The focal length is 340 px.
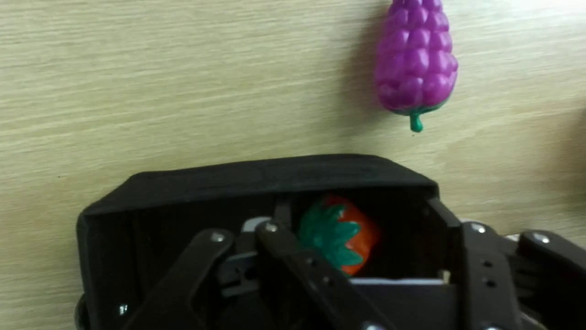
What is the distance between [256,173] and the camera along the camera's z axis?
7.53 inches

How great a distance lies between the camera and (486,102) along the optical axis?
230 millimetres

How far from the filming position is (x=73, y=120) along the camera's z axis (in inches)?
7.84

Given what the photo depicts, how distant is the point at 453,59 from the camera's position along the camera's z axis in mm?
180

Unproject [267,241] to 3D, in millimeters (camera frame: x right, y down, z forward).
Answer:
(-8, 24, 108)

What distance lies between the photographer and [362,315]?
73 mm

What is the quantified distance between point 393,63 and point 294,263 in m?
0.131

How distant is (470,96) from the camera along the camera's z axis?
0.228 metres

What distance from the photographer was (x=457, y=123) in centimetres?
23.1

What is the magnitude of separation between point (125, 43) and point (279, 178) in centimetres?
11.9

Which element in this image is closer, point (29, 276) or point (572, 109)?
point (29, 276)

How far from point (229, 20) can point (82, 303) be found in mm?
182

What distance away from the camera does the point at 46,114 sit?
0.196 m

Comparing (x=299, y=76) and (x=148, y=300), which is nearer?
(x=148, y=300)

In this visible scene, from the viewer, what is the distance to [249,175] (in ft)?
0.615

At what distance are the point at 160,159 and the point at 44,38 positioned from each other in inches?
3.56

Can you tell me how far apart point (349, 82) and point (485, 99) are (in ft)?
0.317

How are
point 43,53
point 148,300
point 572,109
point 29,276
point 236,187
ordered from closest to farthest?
1. point 148,300
2. point 236,187
3. point 43,53
4. point 29,276
5. point 572,109

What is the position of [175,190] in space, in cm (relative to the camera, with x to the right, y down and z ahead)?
(-5.8, 1.2, 16.7)

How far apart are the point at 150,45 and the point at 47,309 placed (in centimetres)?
18.4

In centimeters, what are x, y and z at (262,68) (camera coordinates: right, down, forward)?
(-1.8, -6.0, 20.7)

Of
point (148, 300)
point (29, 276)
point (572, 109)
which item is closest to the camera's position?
point (148, 300)
